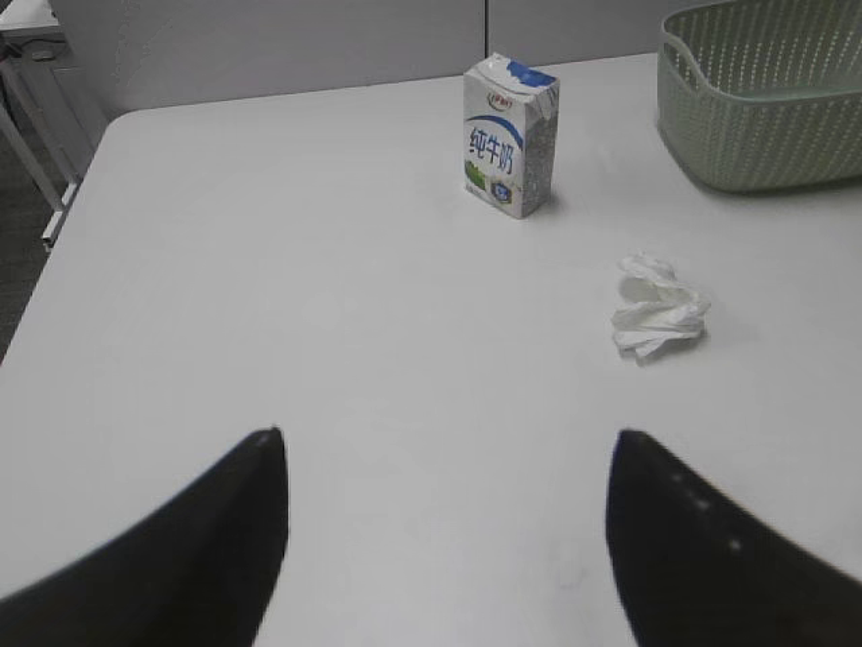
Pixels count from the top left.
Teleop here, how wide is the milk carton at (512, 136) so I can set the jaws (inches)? 2.7in.
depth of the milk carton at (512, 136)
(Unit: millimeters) 464mm.
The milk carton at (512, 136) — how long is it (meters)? 0.113m.
